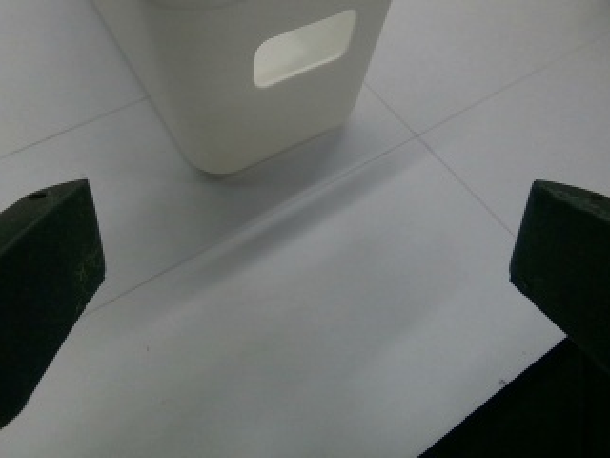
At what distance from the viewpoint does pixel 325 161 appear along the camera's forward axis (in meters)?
0.200

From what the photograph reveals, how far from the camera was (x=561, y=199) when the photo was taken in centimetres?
8.0

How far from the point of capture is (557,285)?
8.2 cm

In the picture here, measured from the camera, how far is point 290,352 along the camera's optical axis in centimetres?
15.8

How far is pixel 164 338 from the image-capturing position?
156mm

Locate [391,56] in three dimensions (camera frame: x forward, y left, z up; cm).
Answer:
(23.8, -4.9, 9.8)

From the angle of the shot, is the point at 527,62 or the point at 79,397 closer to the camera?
the point at 79,397

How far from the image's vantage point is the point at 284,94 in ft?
0.523

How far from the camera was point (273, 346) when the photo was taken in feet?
0.519

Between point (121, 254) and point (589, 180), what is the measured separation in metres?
0.222

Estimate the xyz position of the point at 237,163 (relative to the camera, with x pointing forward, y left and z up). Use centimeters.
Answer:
(18.3, 3.0, 2.9)

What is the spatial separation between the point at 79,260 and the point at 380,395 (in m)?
0.117

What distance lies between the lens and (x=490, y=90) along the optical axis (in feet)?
0.759

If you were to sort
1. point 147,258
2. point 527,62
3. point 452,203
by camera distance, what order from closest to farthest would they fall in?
point 147,258
point 452,203
point 527,62

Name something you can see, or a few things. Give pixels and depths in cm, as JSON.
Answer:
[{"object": "white bin", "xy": [244, 81], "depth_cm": 14.0}]

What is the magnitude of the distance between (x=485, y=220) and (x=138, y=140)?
6.62 inches

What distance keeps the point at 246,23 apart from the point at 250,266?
9.2 centimetres

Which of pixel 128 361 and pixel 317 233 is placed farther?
pixel 317 233
